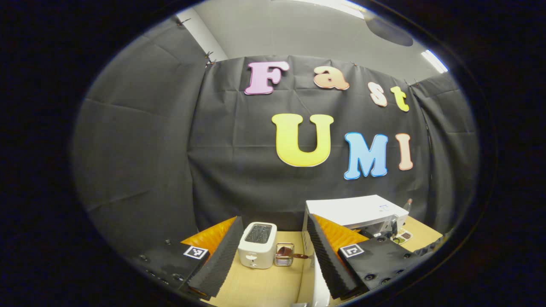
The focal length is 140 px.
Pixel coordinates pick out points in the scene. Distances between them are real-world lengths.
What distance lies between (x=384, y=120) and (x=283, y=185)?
0.869 meters

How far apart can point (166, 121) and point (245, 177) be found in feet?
1.803

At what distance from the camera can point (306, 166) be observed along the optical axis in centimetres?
70.8

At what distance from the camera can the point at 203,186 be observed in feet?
2.335

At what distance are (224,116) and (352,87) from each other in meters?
0.895

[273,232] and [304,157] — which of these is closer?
[273,232]

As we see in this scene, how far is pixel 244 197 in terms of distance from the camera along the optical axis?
2.283 ft

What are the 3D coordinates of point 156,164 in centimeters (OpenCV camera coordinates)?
(-53.3, 4.5, 45.2)

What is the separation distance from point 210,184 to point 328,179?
0.670 meters

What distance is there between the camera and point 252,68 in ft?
2.572

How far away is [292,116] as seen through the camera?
743mm

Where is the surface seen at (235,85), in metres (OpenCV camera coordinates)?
(-0.249, -0.530, 0.771)

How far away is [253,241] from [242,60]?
1250mm

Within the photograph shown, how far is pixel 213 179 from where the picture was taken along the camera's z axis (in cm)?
70.9

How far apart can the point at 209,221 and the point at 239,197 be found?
32.2 cm

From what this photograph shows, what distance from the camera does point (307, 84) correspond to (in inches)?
29.99

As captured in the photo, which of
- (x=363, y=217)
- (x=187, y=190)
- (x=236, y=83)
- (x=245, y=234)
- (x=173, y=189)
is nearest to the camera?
(x=363, y=217)

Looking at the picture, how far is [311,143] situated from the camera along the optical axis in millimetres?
729

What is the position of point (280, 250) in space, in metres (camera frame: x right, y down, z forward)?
(0.032, 0.446, 0.439)

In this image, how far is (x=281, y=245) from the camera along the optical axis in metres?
0.480

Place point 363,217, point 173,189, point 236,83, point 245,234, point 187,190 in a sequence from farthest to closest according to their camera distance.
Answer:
point 236,83, point 187,190, point 173,189, point 245,234, point 363,217

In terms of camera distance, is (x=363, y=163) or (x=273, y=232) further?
(x=363, y=163)
